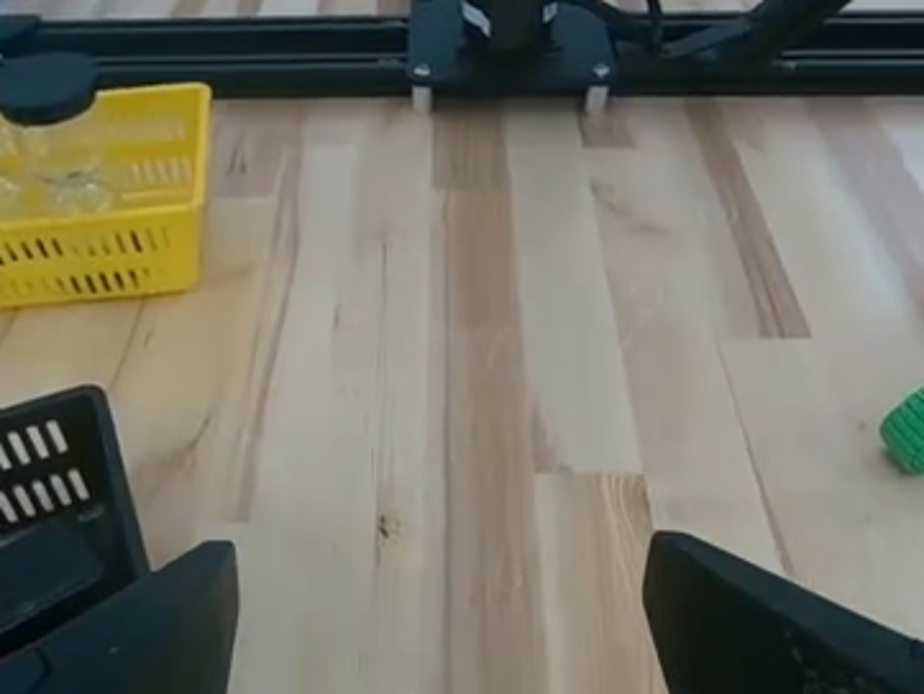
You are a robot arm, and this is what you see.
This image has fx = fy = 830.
(1) You're trying to reach the yellow tray near (42, 201). Move left or right?
Solution: Looks like left.
(2) Tell me how far into the scene the yellow tray near (42, 201) sits, measured from the camera. Report lengths in centimetres.
Solution: 39.8 cm from the camera.
(3) Determine the vertical component, in the gripper camera image, of the yellow tray near (42, 201)'s offset from the gripper's pointing line. Report lengths in centimetres.
Solution: 2.1 cm up in the tool frame.
